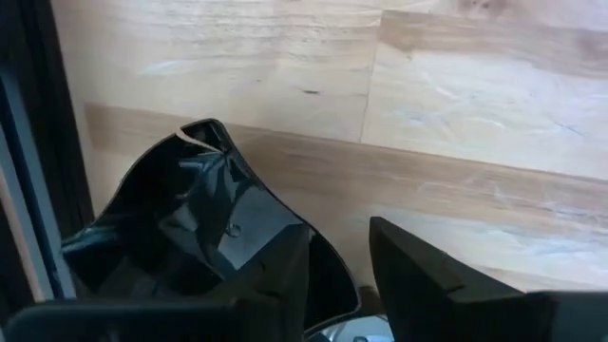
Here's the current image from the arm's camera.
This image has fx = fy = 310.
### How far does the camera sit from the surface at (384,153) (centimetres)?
about 12.7 cm

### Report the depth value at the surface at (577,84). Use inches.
about 4.1 in

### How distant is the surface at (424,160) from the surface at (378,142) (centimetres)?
about 2.0 cm

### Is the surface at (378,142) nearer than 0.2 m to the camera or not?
yes

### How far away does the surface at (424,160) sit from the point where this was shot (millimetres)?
about 124 mm

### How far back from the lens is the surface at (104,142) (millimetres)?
about 154 mm

